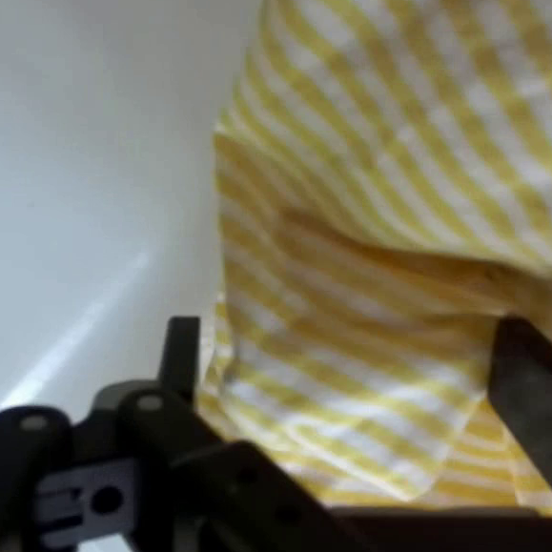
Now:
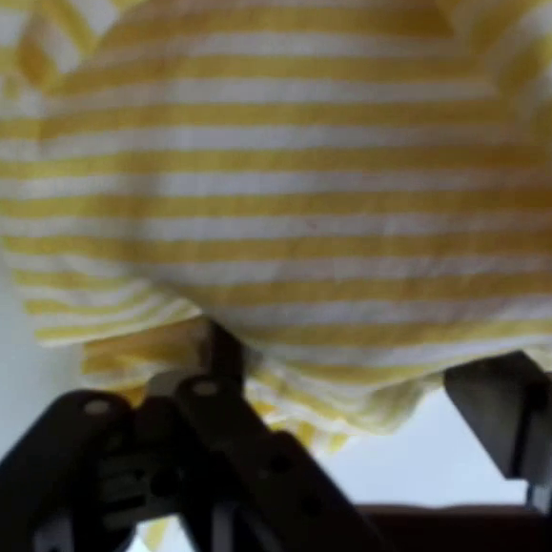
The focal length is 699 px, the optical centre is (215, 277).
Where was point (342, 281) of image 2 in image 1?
hidden
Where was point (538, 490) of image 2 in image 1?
on the gripper
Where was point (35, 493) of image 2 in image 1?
on the gripper
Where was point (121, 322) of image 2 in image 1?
hidden
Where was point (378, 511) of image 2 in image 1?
on the gripper
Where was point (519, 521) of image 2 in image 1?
on the gripper
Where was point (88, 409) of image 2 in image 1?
on the gripper
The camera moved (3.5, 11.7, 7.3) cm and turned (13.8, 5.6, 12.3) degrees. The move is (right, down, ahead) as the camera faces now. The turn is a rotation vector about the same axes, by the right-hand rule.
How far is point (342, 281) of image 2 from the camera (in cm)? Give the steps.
Same point in image 1: hidden, so can't triangulate
Estimated depth ≈ 13.2 cm
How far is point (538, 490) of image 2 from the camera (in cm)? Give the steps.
Same point in image 1: it moves with the camera, so can't triangulate
Estimated depth ≈ 11.1 cm
